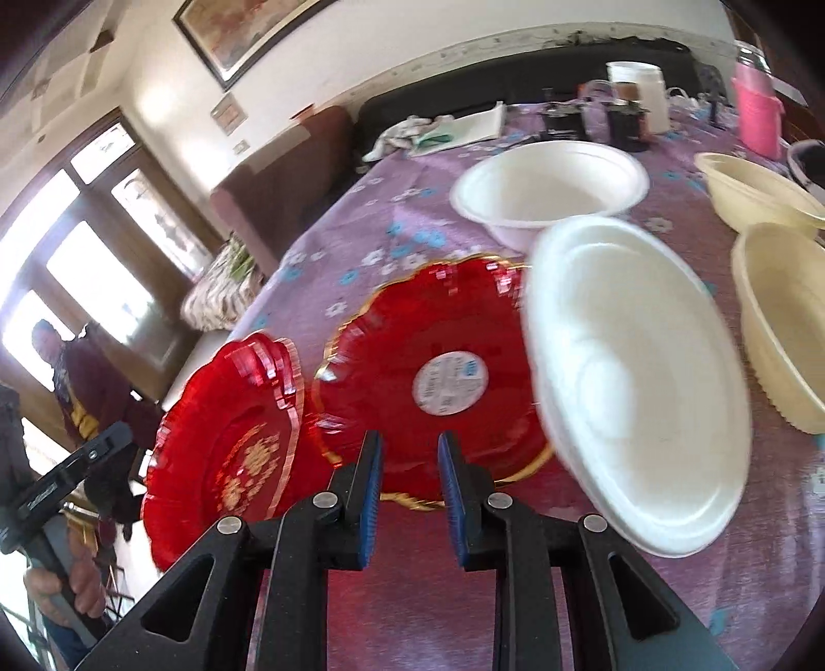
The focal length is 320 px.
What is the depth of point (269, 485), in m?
0.20
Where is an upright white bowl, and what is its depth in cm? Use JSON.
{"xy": [551, 190], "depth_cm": 23.5}
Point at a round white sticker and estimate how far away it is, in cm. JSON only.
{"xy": [448, 381], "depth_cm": 19.1}
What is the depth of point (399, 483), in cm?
15.0
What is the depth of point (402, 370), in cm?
20.9
